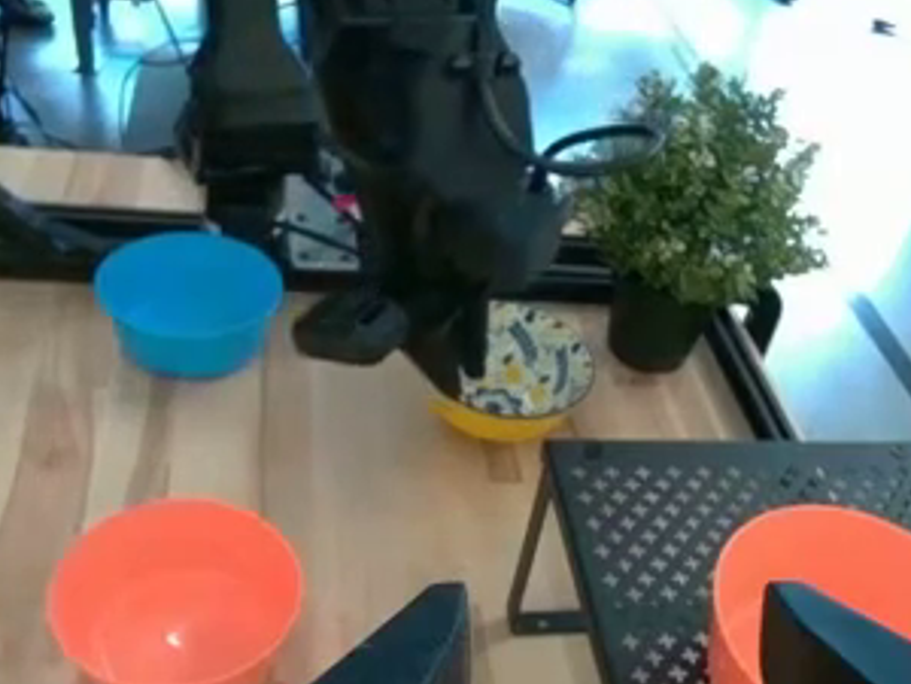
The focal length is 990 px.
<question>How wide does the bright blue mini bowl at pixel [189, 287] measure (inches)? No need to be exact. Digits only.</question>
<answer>4</answer>
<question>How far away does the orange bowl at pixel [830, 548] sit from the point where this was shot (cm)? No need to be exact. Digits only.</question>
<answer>40</answer>
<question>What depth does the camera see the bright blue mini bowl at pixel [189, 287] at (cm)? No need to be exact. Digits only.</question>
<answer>69</answer>
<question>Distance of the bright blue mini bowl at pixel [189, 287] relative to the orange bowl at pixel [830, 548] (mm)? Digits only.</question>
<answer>495</answer>
